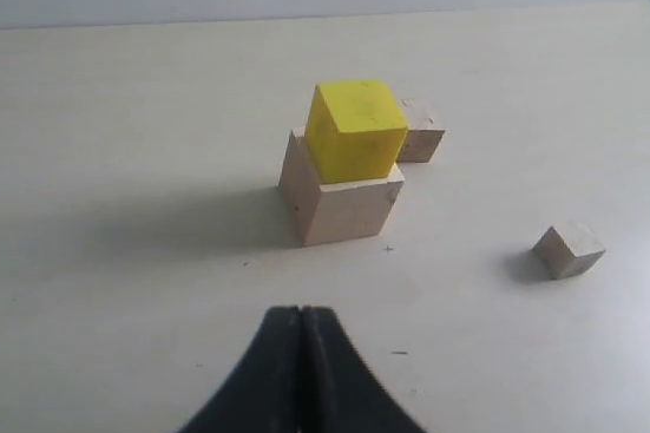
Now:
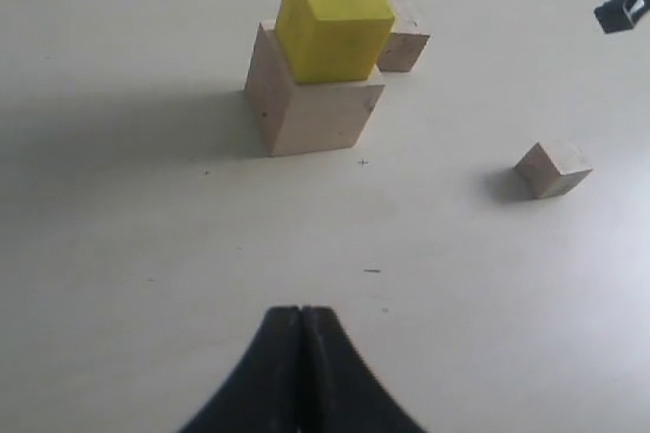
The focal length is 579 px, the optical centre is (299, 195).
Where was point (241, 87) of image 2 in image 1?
[275, 184]
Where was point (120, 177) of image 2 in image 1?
[171, 270]
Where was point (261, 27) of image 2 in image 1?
[292, 134]
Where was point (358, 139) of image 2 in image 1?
[382, 228]
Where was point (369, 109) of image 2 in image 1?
[391, 201]
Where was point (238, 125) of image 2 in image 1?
[274, 218]
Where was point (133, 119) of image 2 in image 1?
[181, 217]
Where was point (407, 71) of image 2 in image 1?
[426, 161]
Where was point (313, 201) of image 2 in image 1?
[343, 286]
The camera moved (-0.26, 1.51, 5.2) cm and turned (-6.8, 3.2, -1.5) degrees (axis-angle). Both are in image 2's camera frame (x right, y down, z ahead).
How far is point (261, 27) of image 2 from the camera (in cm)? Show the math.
Match in image 1: (292, 134)
Lens distortion: small
Corrected for the turn = (292, 134) rotated by (6.8, -3.2, 1.5) degrees = (262, 62)
Shift in y = 62 - 27 = 35 px
Pixels from centre = 62 - 195 = -133 px
Depth = (focal length · move down - pixels from centre · move ahead) / shift = (579 · 1.51 - (-133) · 5.2) / 35 = (874.29 - (-691.6)) / 35 = 1565.89 / 35 = 44.7 cm
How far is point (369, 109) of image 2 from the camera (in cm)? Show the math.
Match in image 1: (391, 201)
Lens distortion: small
Corrected for the turn = (391, 201) rotated by (6.8, -3.2, 1.5) degrees = (359, 134)
Shift in y = 134 - 109 = 25 px
Pixels from centre = 134 - 195 = -61 px
Depth = (focal length · move down - pixels from centre · move ahead) / shift = (579 · 1.51 - (-61) · 5.2) / 25 = (874.29 - (-317.2)) / 25 = 1191.49 / 25 = 47.7 cm
